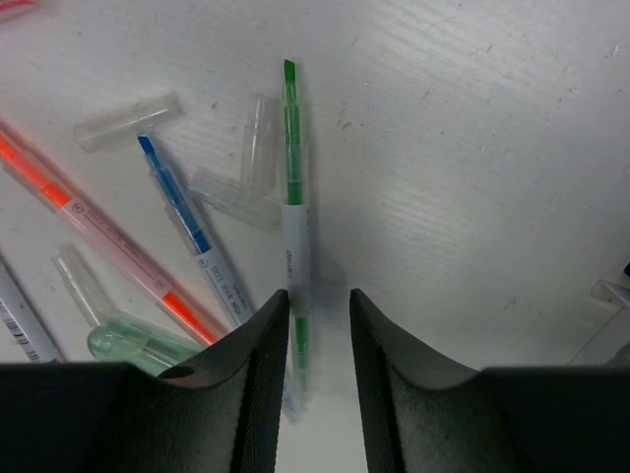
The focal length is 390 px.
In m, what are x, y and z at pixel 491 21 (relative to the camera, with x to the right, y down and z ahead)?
(0.050, -0.066, 0.114)

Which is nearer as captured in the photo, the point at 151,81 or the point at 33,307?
the point at 151,81

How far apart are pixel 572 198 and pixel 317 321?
0.109m

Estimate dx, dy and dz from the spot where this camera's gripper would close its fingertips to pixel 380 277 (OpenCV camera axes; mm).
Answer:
(25, -4, 6)

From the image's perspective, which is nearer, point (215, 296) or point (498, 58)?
point (498, 58)

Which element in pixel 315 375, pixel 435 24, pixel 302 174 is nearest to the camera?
pixel 435 24

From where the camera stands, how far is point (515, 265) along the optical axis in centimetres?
15.2

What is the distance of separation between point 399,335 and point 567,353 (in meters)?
0.122

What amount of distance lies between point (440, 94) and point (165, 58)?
8.7cm

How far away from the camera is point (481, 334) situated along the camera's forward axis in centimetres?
16.9

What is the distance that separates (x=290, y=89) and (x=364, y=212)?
0.050m

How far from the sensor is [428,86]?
0.402ft

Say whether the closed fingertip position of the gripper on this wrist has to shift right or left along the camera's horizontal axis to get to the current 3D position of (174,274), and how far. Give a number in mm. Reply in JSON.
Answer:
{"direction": "left", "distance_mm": 58}

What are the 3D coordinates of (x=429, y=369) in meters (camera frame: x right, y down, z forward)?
(0.021, 0.025, 0.075)

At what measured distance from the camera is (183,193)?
0.138 meters

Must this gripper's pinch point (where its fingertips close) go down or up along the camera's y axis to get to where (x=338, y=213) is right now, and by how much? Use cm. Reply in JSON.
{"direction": "up", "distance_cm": 2.9}

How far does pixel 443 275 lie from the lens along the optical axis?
0.155 metres

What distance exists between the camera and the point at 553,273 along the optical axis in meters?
0.154

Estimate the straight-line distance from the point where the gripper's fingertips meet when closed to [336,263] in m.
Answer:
0.012

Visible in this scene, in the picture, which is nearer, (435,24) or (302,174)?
(435,24)

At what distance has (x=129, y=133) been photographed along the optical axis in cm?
13.0

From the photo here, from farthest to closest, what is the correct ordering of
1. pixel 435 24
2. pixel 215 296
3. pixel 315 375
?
1. pixel 315 375
2. pixel 215 296
3. pixel 435 24

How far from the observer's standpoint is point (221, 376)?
71 millimetres

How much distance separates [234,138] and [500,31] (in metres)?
0.089

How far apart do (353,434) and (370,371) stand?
133mm

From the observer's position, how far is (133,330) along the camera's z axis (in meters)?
0.166

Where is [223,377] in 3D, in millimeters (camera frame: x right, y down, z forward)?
(-18, 24, 70)
